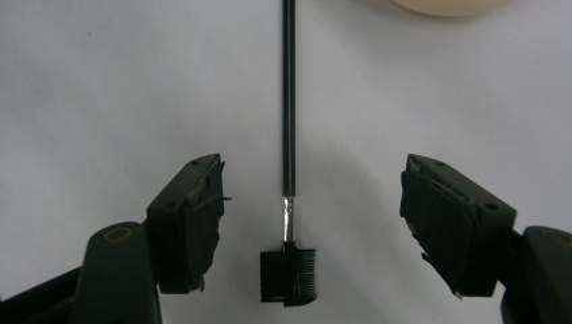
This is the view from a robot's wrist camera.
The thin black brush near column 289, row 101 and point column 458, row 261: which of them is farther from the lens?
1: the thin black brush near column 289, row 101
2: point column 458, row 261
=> 1
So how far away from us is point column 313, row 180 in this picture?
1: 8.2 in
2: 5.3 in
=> 2
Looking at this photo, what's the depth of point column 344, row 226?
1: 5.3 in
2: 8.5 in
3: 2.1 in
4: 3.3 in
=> 1
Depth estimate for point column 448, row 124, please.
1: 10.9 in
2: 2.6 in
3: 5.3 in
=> 3
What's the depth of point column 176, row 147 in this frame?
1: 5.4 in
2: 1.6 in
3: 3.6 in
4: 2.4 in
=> 1
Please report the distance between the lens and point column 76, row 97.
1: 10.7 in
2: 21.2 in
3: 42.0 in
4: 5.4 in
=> 4
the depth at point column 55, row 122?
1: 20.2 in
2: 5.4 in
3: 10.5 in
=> 2
